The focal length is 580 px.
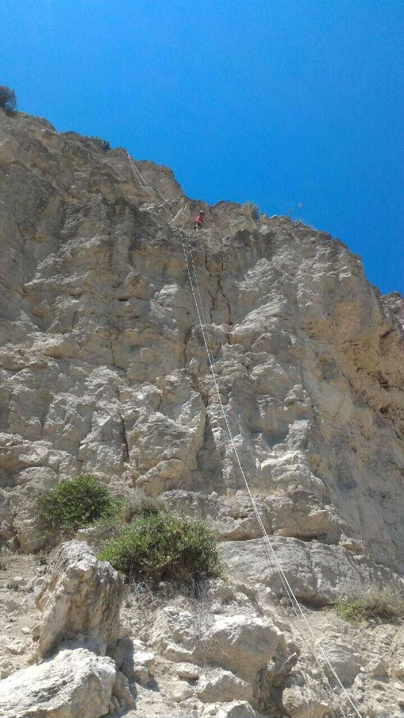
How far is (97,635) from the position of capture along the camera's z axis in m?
5.28

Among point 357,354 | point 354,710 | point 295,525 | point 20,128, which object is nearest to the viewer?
point 354,710

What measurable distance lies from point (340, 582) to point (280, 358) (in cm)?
492

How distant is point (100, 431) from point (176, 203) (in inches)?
563

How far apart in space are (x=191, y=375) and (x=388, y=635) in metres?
5.98

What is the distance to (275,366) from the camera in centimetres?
1192

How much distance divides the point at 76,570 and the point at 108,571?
41 cm

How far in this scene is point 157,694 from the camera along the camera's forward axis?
203 inches

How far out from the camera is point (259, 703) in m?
5.71

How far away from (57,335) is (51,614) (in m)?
7.33

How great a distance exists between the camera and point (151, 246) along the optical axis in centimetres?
1407

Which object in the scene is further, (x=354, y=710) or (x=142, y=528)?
(x=142, y=528)

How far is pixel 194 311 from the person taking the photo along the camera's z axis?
13.3 m

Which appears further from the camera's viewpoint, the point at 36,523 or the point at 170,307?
the point at 170,307

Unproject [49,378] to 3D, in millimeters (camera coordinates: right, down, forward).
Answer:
(-2877, 368, 10930)

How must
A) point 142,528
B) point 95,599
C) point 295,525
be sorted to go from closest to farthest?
1. point 95,599
2. point 142,528
3. point 295,525

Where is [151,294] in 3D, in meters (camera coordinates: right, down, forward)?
(-1.16, -1.47, 13.19)

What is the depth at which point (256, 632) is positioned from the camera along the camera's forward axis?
5863 millimetres

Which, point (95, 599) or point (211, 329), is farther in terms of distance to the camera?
point (211, 329)

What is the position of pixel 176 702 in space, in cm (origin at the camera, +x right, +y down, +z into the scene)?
(-23, 303, 511)

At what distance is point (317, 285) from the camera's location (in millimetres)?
14281

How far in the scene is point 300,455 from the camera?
1034 cm

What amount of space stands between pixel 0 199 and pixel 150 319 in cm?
457
